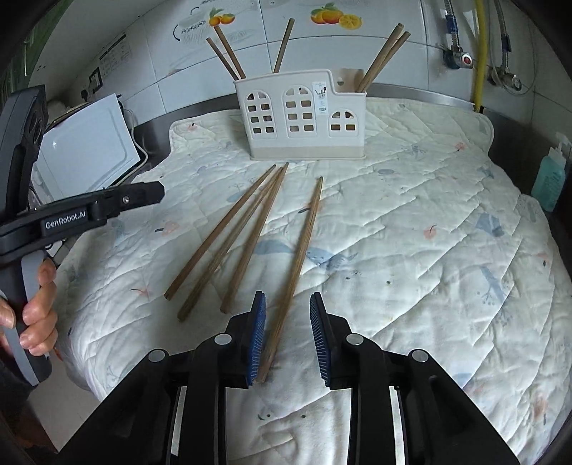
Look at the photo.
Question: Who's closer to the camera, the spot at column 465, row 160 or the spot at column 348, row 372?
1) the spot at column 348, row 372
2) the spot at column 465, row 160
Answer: 1

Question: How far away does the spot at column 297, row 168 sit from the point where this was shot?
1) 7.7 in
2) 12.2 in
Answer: 2

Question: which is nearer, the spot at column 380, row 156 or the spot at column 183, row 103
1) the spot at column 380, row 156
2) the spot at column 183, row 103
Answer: 1

